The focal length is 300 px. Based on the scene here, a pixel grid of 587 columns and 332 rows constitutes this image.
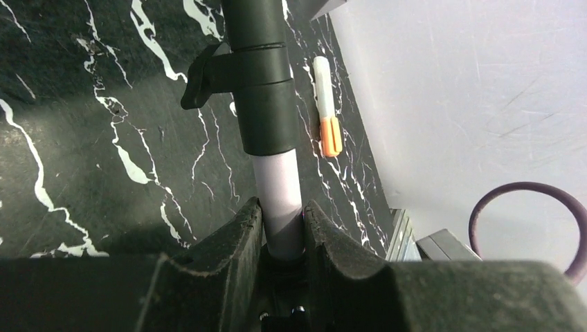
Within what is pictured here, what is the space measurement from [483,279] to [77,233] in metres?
0.173

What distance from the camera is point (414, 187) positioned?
0.551 meters

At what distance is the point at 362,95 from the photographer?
49.3cm

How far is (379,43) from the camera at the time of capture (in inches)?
17.56

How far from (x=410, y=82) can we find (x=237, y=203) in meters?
0.352

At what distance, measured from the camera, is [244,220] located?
10.9cm

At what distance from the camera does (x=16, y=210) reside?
13.0 cm

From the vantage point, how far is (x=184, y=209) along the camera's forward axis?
19.9 centimetres

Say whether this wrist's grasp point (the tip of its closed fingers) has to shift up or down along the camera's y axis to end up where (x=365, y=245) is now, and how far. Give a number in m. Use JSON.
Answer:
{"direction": "down", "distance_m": 0.095}

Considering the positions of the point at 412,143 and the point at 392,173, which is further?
the point at 392,173

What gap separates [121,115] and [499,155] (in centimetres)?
49.9

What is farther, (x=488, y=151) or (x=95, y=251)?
(x=488, y=151)

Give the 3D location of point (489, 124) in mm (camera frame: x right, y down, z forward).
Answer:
(294, -65, 431)

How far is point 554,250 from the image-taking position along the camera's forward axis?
49.2 cm

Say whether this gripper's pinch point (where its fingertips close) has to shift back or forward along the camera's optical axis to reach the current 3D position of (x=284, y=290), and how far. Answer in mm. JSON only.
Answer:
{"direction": "back", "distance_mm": 21}

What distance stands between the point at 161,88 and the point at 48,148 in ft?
0.242

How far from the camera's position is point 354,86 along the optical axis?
1.578ft

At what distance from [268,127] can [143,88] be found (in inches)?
4.57

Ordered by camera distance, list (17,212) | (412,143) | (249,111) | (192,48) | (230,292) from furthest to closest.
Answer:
(412,143) > (192,48) > (17,212) > (249,111) > (230,292)

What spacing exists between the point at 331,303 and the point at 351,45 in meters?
0.466

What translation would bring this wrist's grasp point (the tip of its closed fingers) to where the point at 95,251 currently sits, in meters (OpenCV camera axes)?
(-0.097, 0.025, 0.004)

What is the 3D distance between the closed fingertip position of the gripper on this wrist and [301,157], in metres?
0.172

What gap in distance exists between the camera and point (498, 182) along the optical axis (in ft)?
1.544

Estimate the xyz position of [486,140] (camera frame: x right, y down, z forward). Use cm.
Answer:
(29.7, -4.3, 44.4)

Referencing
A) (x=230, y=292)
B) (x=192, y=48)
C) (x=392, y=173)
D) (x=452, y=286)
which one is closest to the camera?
(x=452, y=286)

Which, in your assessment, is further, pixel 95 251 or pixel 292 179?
pixel 95 251

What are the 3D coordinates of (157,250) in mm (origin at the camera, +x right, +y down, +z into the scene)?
(-79, 49, 181)
